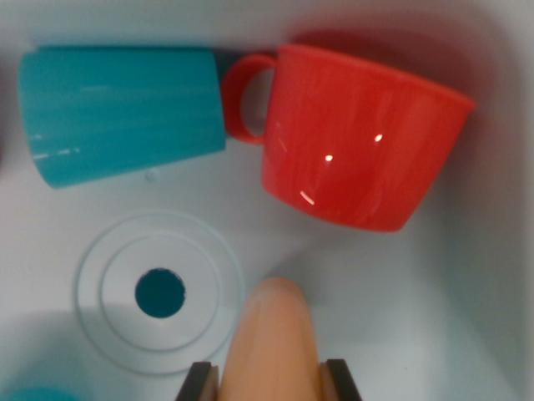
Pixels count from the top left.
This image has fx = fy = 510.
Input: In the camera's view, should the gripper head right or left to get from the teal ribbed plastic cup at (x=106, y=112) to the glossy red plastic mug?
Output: right
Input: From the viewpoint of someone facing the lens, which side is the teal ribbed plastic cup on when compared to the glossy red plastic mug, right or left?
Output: right
